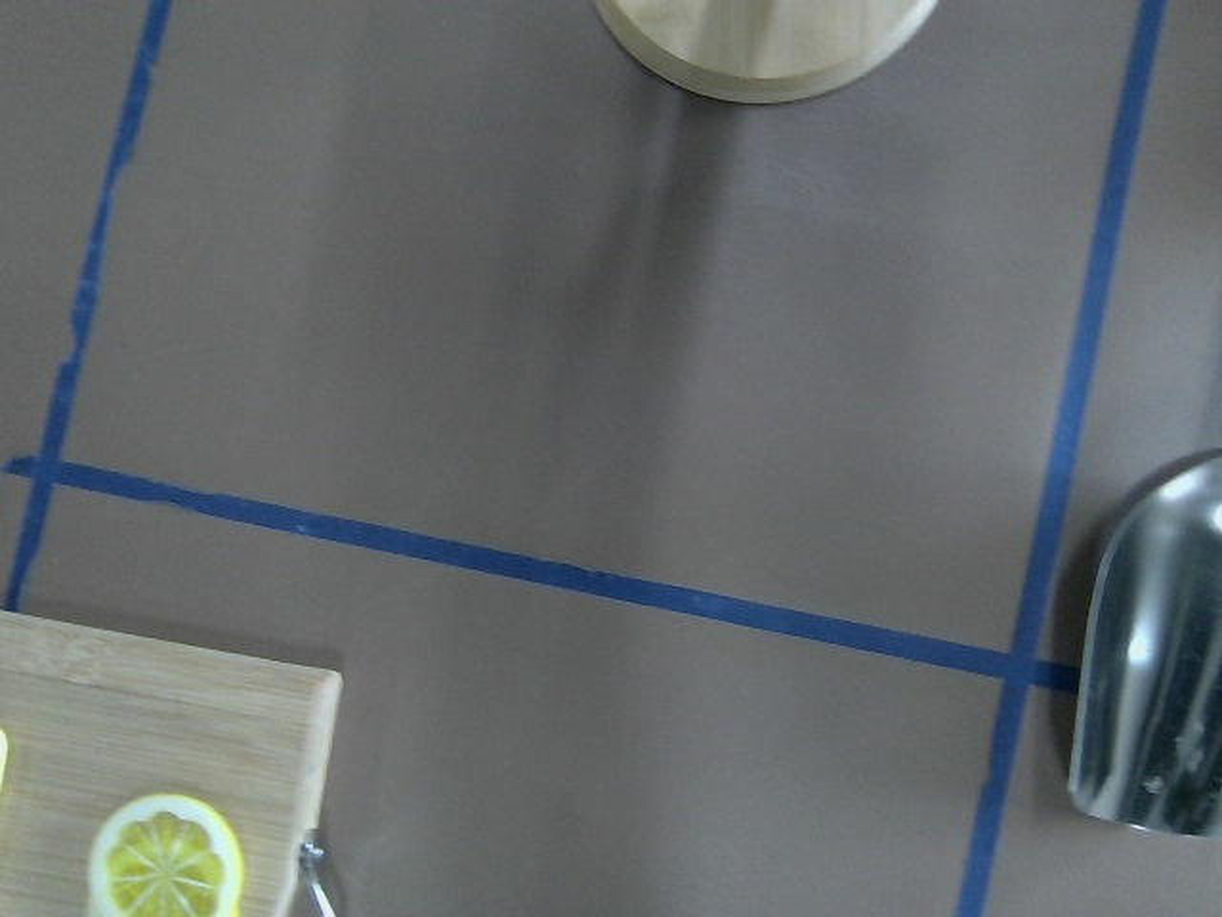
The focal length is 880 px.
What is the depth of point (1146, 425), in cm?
34.1
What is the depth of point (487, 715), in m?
0.35
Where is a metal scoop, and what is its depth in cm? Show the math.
Pixel: (1148, 736)
Edges: (1145, 486), (1145, 828)
Apparent size = 828 - 486 = 342 px
Actual size ~ 12.7 cm
Depth = focal length * actual size / apparent size = 880 * 12.7 / 342 = 32.7 cm
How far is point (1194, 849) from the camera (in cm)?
33.2
